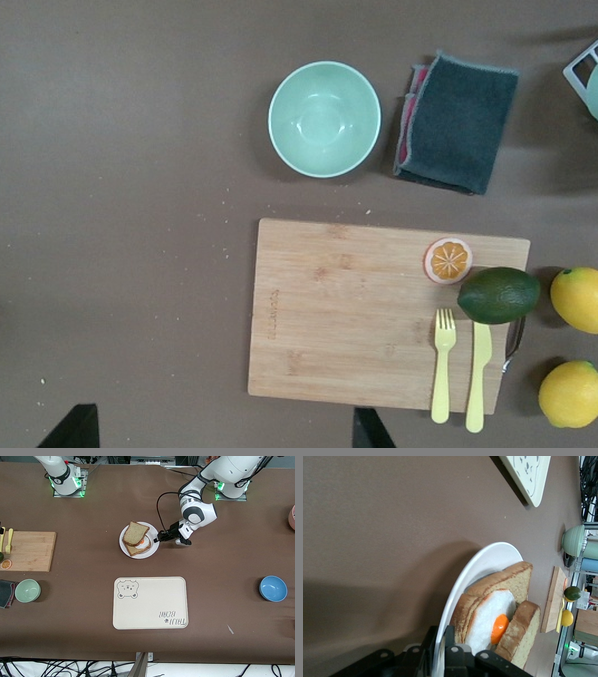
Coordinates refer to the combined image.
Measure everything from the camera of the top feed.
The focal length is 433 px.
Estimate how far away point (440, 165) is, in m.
0.485
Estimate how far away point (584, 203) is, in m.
0.514
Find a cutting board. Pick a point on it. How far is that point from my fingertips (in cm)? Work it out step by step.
Where the fingertips would meet: at (229, 417), depth ~ 16.4 cm
Cutting board: at (367, 314), depth ~ 54.5 cm
Forward = object depth - fingertip depth = 54.5 - 16.4 = 38.1 cm
Right of the fingertips ~ 14.9 cm
Down from the fingertips ~ 0.9 cm
Distance = sqrt(forward**2 + right**2 + down**2) = sqrt(38.1**2 + 14.9**2 + 0.9**2) = 40.9 cm
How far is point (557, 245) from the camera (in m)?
0.526
